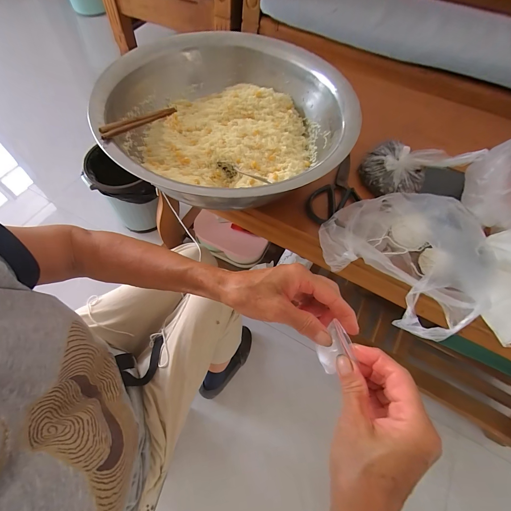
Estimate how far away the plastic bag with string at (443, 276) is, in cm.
36.9
